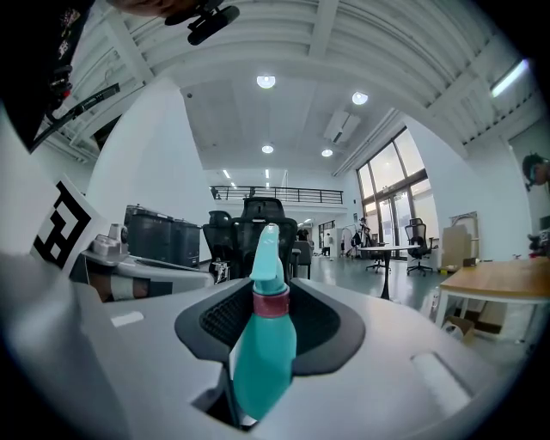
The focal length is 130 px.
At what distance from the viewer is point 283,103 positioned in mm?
3680

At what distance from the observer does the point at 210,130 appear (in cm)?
464.8

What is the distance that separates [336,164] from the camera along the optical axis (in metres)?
6.239

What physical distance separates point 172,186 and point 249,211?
7.213ft

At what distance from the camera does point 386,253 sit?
1.289 metres

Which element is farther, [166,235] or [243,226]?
[166,235]

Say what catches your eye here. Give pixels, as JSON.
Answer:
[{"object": "bottle", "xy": [265, 340]}]

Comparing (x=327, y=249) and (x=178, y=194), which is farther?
(x=327, y=249)

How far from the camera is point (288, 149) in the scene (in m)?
5.735

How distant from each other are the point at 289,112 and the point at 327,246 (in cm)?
628.6

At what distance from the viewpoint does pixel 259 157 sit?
628.7 cm

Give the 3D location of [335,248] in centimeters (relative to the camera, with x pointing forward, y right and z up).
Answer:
(579.2, 288.1, -149.6)

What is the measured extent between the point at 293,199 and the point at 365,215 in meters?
3.443

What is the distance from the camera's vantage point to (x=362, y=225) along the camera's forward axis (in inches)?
171.77

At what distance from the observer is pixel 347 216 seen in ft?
19.195

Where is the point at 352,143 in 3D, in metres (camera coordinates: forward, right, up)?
(4.618, 3.296, 3.132)

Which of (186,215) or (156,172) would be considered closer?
(156,172)

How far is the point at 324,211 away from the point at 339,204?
925 millimetres
